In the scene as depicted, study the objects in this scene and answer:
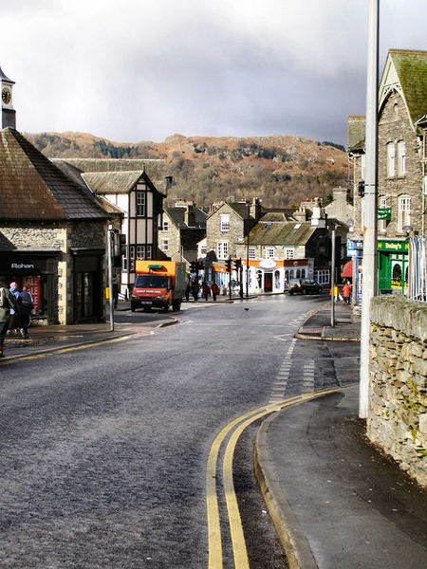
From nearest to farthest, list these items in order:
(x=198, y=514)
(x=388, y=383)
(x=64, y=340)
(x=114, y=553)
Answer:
(x=114, y=553) → (x=198, y=514) → (x=388, y=383) → (x=64, y=340)

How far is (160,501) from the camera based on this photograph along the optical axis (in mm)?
7840

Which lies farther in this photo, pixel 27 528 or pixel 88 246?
pixel 88 246

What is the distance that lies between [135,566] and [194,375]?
11.1m

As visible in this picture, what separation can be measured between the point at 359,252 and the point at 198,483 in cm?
3501

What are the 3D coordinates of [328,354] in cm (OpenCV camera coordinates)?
(365, 221, 2247)

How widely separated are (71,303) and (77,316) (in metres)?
0.80

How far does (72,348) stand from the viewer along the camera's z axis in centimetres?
2194

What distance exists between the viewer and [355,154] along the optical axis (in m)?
43.6

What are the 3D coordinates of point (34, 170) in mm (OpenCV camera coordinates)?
(-8053, -5148, 31953)

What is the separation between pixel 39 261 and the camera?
30125mm

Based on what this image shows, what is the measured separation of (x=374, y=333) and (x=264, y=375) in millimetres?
7607

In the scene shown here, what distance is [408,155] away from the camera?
123 ft

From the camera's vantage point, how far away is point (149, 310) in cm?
4541

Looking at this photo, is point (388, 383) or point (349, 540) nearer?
point (349, 540)

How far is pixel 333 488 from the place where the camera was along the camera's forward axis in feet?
26.3

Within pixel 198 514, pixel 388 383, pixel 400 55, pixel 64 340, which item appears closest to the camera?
pixel 198 514

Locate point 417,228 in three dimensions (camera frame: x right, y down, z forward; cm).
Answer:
(1052, -290, 3650)

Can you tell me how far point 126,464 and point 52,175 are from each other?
999 inches

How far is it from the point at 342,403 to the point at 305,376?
4.48 metres

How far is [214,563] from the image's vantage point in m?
6.17

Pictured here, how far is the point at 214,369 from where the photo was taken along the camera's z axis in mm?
18281

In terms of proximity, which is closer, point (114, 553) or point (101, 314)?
point (114, 553)
